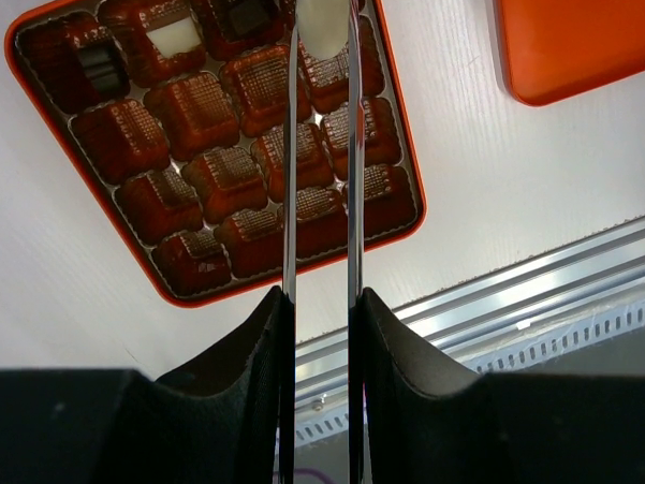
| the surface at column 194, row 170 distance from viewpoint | 25.2 centimeters |
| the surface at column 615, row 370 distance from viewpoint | 44.3 centimeters |
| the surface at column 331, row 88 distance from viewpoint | 24.8 centimeters |
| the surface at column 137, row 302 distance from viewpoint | 34.6 centimeters |
